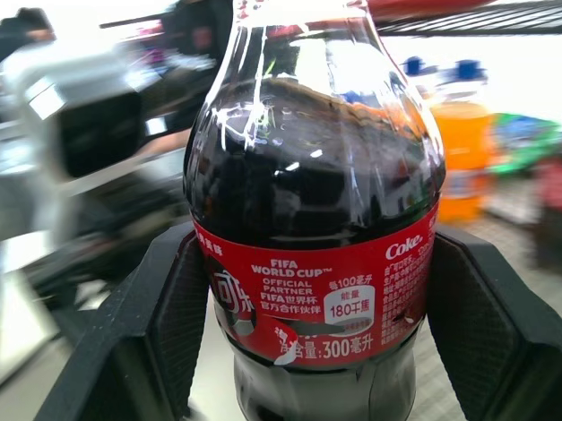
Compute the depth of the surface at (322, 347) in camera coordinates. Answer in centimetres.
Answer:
Roughly 7.1 centimetres
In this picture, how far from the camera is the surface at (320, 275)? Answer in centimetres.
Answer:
Roughly 6.3 centimetres
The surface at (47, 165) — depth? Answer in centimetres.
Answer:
Roughly 13.5 centimetres
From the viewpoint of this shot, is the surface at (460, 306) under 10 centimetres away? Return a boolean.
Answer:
True
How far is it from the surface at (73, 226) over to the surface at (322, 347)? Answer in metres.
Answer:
Roughly 0.134 metres
